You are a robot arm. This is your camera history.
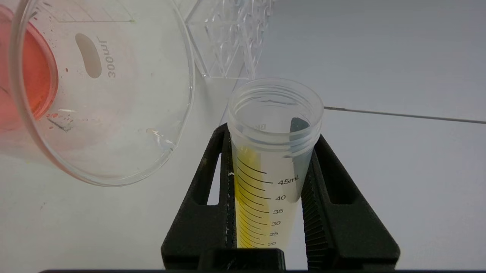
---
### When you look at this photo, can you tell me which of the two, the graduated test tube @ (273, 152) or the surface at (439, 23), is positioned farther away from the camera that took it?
the surface at (439, 23)

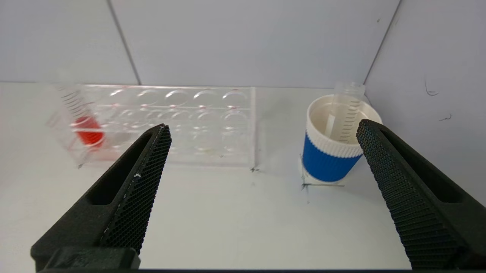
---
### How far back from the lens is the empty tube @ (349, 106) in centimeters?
about 28.1 centimeters

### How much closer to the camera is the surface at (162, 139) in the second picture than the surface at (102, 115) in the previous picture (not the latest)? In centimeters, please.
8.6 centimeters

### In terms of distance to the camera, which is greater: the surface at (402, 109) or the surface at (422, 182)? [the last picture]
the surface at (402, 109)

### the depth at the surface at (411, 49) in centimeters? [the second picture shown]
about 31.3 centimeters

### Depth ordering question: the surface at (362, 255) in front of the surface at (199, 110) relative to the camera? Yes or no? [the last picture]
yes

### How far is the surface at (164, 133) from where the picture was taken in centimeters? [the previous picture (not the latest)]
about 28.3 centimeters

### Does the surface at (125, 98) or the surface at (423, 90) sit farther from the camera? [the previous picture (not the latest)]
the surface at (423, 90)

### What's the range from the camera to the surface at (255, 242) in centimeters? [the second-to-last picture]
about 12.9 centimeters

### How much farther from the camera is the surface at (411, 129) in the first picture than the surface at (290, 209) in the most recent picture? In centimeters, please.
6.0 centimeters

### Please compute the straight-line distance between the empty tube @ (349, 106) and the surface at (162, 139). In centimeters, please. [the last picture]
about 23.1 centimeters

